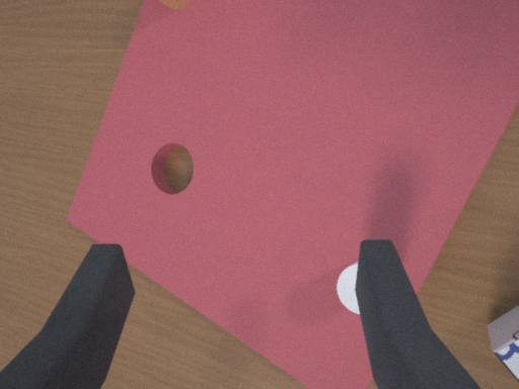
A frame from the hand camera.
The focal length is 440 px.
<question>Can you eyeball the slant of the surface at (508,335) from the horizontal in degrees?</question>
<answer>About 89°</answer>
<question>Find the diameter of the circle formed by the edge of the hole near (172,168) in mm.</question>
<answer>About 27 mm</answer>
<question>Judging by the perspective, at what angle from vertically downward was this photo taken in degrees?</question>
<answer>About 24°</answer>
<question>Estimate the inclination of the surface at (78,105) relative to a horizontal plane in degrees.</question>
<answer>About 0°</answer>
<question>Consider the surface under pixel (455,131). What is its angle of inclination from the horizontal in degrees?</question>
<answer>About 0°</answer>
